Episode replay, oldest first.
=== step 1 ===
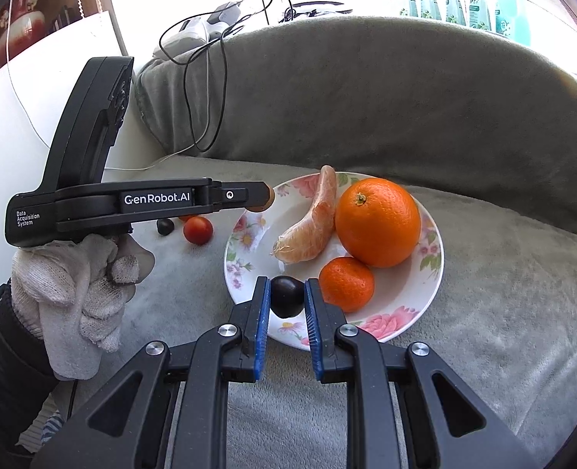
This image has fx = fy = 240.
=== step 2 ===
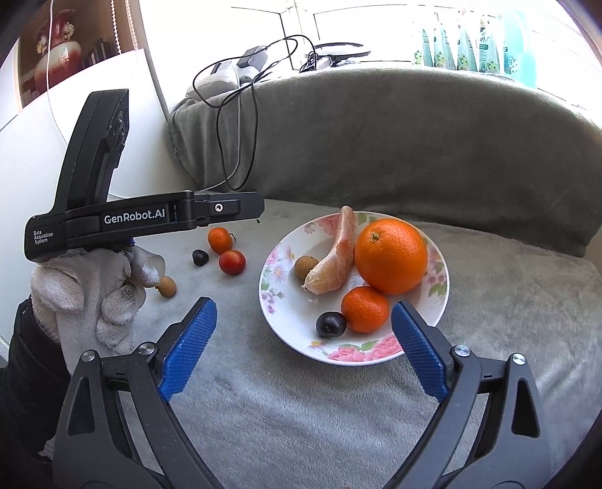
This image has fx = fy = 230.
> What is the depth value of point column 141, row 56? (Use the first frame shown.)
320 mm
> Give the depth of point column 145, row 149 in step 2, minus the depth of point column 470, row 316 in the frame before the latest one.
248 mm
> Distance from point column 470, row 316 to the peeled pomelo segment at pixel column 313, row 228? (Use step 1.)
154 mm
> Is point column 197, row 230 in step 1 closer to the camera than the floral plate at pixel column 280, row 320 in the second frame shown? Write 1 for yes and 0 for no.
0
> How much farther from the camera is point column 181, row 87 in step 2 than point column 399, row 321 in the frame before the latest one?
271 mm
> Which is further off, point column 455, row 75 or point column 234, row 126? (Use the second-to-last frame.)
point column 234, row 126
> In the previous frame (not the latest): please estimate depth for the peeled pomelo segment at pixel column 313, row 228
193 mm
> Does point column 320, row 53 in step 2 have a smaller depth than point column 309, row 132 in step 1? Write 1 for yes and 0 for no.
0
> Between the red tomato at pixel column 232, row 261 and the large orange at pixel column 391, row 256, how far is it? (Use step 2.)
183 mm
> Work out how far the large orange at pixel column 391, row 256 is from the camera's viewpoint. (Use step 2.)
166 mm
